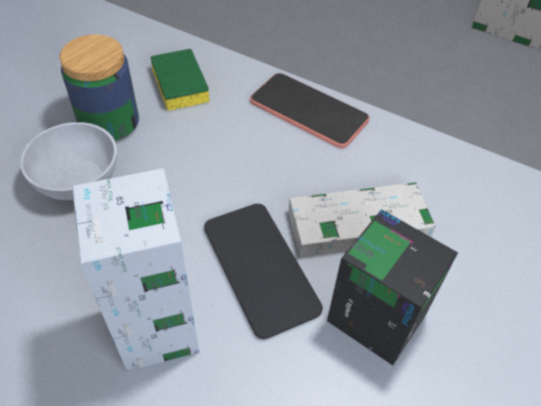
(1) Quick one: the spot at (x=442, y=298) nearer the lens than the sponge near (x=179, y=79)? Answer yes or no.
Solution: Yes
(2) Give me the range from the camera to the box near (x=136, y=266). Measure in metres.
Solution: 0.417 m
(3) What distance is the spot at (x=73, y=74) from the camera at in metres?
Solution: 0.647 m
